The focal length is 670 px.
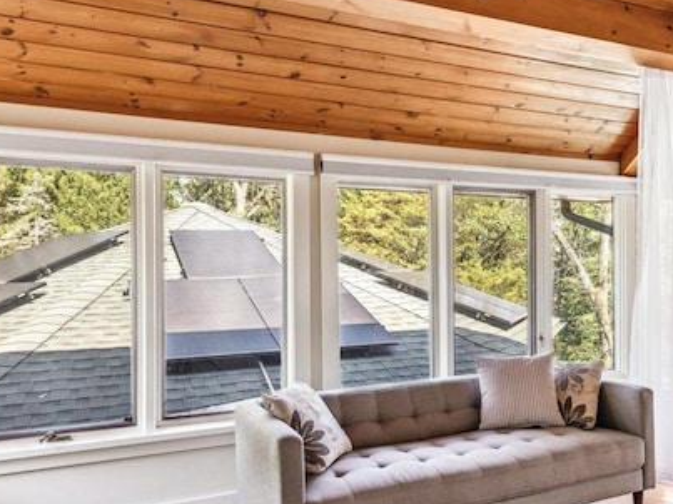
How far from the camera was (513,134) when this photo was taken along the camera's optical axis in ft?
14.0

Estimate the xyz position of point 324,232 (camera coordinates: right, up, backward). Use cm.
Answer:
(-6, 11, -385)

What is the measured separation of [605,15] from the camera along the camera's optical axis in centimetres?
305

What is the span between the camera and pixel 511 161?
4.37m

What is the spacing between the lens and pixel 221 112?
3.57m

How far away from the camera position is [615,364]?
15.6ft

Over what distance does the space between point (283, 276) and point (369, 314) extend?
0.59 meters

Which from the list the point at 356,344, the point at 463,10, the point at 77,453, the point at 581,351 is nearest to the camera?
the point at 463,10

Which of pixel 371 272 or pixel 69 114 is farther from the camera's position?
pixel 371 272

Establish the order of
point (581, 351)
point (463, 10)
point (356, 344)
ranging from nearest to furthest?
point (463, 10), point (356, 344), point (581, 351)

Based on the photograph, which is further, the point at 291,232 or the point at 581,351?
the point at 581,351

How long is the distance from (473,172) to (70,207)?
7.48 ft

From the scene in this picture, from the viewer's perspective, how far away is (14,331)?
3322 millimetres

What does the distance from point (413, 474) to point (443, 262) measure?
1.79 m

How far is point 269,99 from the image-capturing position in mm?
3552

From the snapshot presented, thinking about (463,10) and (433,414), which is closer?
(463,10)

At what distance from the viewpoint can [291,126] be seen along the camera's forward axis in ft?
12.3

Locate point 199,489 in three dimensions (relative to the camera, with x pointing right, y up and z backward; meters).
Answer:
(-0.70, -1.23, -3.49)

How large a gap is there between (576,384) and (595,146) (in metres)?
1.95

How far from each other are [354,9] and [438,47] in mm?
859

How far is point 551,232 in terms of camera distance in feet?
15.1

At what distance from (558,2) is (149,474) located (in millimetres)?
2979

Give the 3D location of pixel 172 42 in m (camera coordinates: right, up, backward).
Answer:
(-0.72, 0.93, -3.10)
